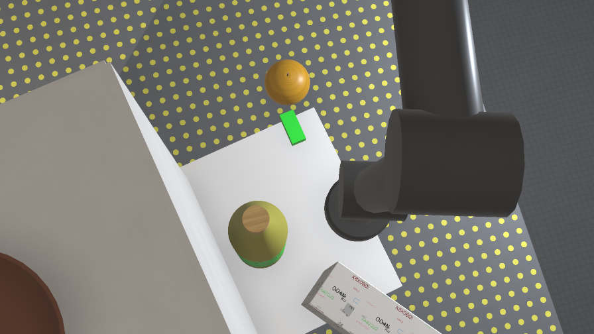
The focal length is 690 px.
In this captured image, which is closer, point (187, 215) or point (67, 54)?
point (187, 215)

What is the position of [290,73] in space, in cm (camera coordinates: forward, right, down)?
(103.7, -1.1, -14.2)

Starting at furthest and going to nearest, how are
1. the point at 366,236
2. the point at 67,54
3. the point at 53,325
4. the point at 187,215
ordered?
the point at 67,54 → the point at 366,236 → the point at 187,215 → the point at 53,325

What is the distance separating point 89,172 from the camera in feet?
1.747

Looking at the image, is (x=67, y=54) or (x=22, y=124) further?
(x=67, y=54)

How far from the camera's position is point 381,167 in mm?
638

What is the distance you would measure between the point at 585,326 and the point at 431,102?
1465 millimetres

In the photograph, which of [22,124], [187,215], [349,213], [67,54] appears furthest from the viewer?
[67,54]

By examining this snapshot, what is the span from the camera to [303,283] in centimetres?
104.0

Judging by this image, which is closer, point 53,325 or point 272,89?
point 53,325

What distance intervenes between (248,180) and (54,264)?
56.4 centimetres

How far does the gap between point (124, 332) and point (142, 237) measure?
0.071m

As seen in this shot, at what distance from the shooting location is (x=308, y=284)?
103.9 centimetres

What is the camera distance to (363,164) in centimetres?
87.8

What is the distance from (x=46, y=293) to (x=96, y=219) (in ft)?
0.223

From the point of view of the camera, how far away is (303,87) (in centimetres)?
104.6

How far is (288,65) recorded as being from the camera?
1043 millimetres

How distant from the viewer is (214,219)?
105.4 cm

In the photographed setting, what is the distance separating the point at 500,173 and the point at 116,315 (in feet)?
0.973

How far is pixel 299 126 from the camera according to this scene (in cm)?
107.2

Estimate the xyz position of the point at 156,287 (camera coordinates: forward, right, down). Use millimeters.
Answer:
(517, -106, 91)

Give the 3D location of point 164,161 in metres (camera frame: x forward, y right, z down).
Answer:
(0.675, -0.130, -0.006)

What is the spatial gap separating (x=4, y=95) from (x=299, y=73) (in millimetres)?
467
